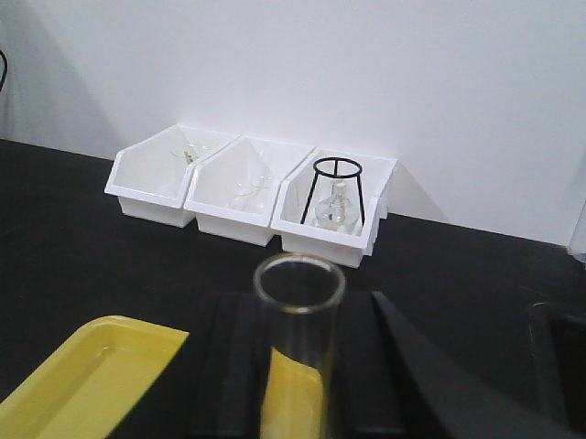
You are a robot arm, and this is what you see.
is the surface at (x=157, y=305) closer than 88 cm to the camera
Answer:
Yes.
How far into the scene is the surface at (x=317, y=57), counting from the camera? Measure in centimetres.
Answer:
81.4
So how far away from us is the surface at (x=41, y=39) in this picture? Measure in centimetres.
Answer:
101.1
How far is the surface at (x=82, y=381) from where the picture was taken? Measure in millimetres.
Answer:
507
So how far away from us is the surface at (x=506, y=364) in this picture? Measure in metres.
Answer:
0.552
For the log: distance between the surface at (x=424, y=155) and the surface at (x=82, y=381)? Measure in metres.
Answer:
0.633
